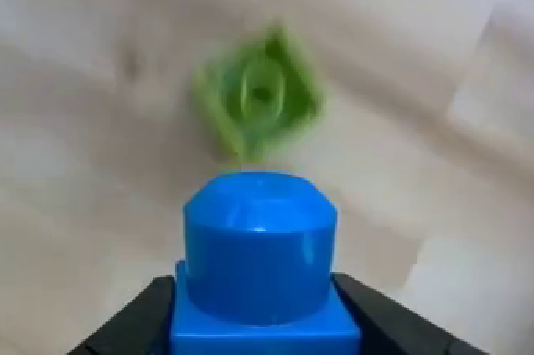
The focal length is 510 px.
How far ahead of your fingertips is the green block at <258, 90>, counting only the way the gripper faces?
0.063 meters
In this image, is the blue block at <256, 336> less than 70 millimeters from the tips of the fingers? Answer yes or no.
yes
